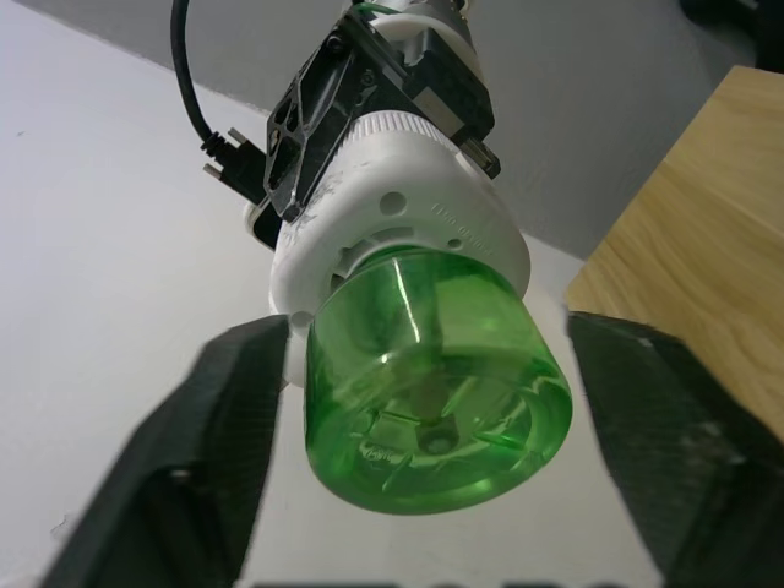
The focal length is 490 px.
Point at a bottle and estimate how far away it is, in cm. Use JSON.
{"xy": [429, 403], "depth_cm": 8.3}
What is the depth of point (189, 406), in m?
0.067
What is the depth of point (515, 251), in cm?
11.6
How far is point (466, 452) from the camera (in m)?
0.094
